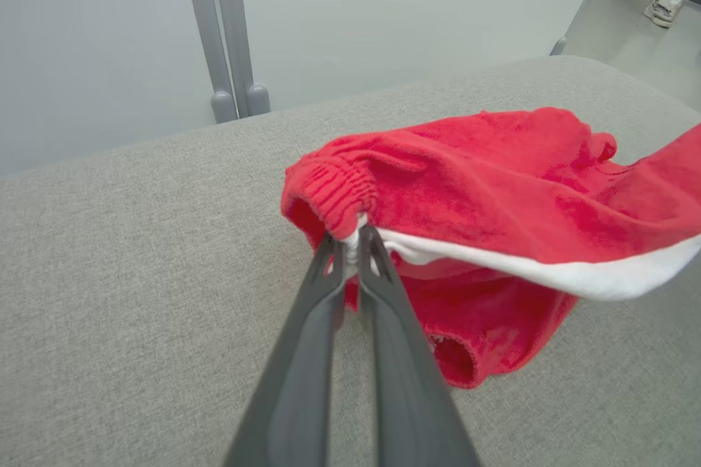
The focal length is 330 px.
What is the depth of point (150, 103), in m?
0.555
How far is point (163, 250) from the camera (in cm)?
22.0
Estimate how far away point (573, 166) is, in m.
0.207
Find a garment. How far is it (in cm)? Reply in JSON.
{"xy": [532, 192], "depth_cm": 14.1}
